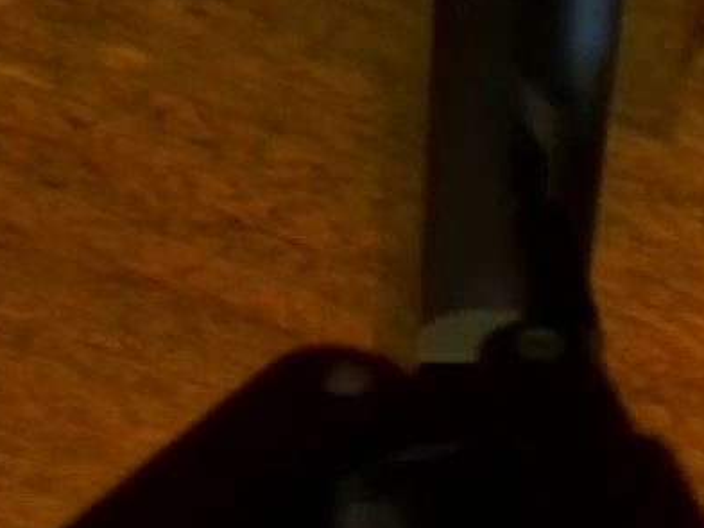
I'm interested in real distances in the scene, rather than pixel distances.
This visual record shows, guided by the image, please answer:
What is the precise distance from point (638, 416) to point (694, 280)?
0.099ft

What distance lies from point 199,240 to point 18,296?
0.035 metres

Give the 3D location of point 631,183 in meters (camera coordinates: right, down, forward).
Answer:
(0.044, -0.013, 0.204)

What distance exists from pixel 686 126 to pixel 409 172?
44mm

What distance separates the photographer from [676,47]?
190 mm

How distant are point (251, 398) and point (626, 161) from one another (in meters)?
0.101

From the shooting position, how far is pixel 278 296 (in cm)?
22.4

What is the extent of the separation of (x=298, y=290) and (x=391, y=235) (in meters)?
0.020

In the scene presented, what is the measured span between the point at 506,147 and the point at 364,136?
0.050 metres

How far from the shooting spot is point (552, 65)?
149mm

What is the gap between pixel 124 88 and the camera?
205mm

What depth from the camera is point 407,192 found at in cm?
21.0

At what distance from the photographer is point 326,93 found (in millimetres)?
201

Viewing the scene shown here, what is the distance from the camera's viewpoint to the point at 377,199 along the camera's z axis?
21.1cm

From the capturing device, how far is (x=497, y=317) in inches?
6.76

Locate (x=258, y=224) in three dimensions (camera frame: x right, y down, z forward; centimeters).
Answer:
(-1.5, -0.7, 21.7)

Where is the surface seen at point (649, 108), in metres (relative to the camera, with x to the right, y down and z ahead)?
(0.045, -0.024, 0.196)

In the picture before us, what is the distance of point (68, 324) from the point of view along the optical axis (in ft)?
0.765
